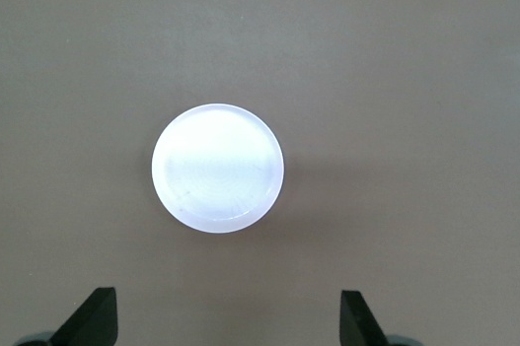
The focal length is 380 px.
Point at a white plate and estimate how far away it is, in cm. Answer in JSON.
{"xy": [218, 158], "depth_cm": 55.3}
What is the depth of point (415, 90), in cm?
54.9
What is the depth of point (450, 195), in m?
0.573
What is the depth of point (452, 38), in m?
0.541
